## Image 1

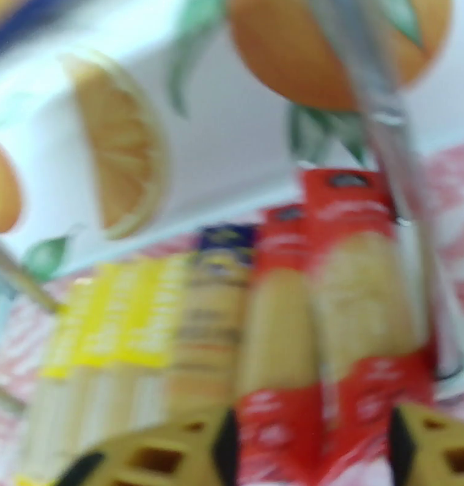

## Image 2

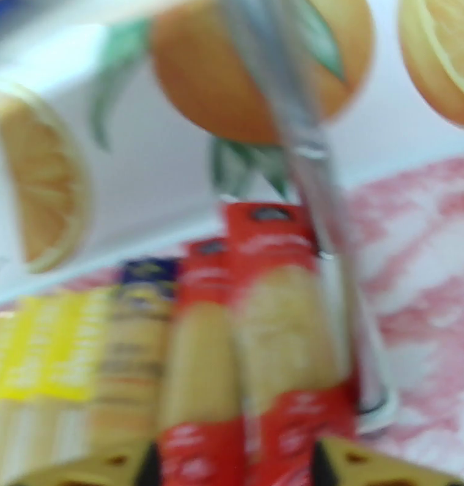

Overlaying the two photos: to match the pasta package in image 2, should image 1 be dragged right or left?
left
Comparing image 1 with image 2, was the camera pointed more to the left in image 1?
yes
